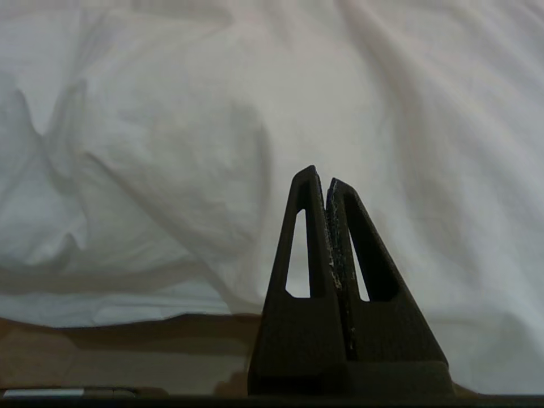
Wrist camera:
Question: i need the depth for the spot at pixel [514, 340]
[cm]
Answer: about 22.9 cm

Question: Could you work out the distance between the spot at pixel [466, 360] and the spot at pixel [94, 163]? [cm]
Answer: about 32.3 cm

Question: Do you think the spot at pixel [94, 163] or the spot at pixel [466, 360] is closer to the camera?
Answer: the spot at pixel [466, 360]

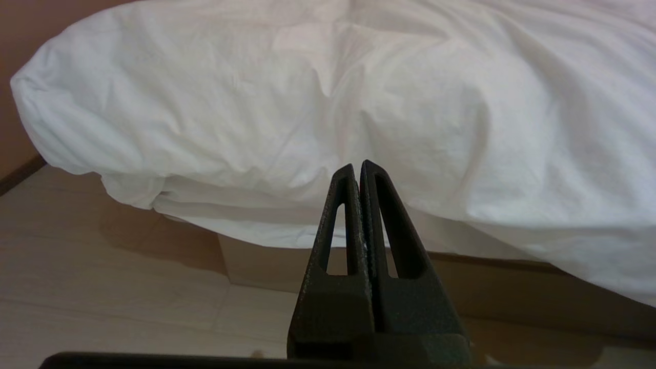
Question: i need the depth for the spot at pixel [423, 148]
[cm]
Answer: about 41.0 cm

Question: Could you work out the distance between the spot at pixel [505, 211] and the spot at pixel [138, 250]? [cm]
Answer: about 92.6 cm

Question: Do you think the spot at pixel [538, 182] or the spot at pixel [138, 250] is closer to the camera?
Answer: the spot at pixel [538, 182]

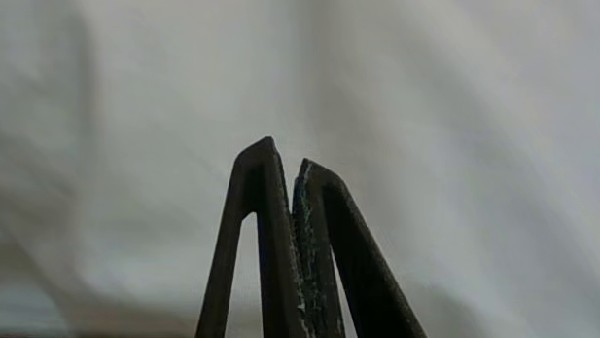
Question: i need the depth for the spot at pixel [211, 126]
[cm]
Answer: about 31.1 cm

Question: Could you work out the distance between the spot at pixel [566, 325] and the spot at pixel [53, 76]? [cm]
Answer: about 26.2 cm

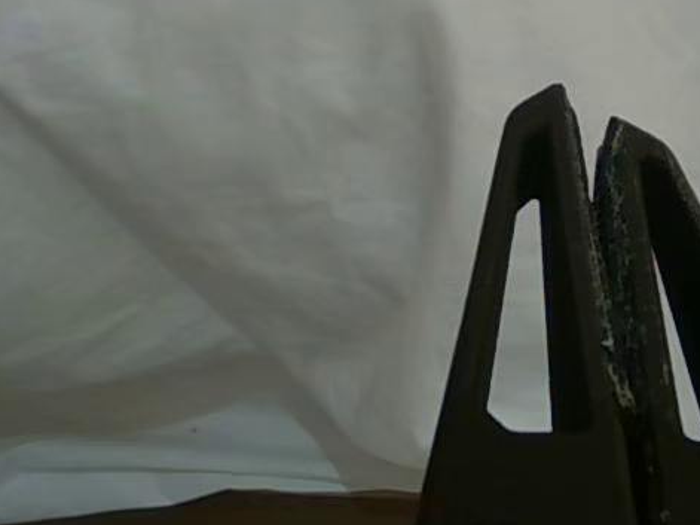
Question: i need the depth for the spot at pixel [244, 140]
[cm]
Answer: about 30.0 cm

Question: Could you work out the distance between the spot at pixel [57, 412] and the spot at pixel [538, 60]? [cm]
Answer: about 29.7 cm

